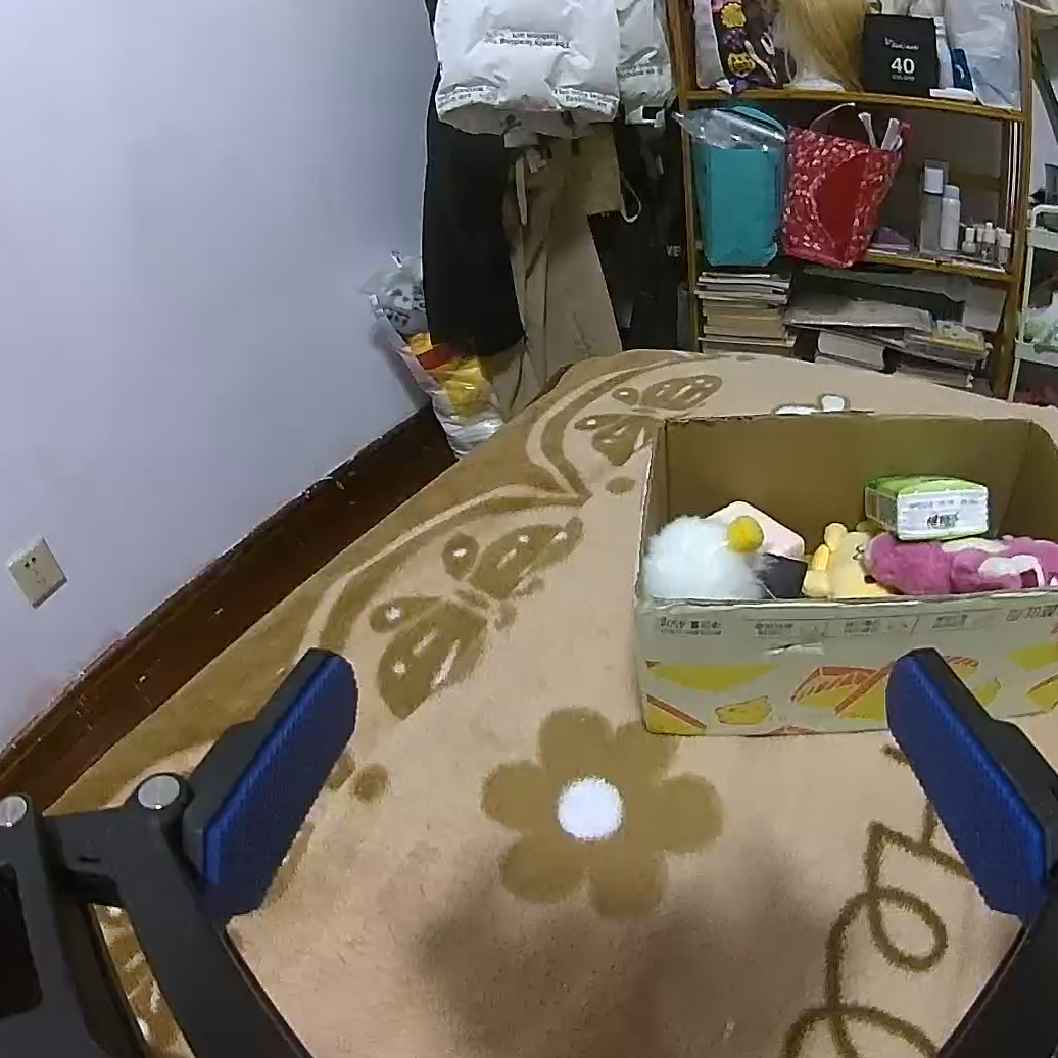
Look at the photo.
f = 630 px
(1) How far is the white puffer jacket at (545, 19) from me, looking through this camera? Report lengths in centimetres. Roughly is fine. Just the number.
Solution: 79
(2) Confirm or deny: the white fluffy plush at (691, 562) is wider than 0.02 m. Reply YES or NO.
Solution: YES.
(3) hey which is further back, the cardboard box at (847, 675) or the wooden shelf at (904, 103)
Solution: wooden shelf
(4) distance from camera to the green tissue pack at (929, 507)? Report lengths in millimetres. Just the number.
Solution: 296
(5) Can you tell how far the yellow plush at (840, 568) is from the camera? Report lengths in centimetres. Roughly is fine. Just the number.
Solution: 33
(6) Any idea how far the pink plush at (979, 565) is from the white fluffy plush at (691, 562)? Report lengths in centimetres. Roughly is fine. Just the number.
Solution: 14
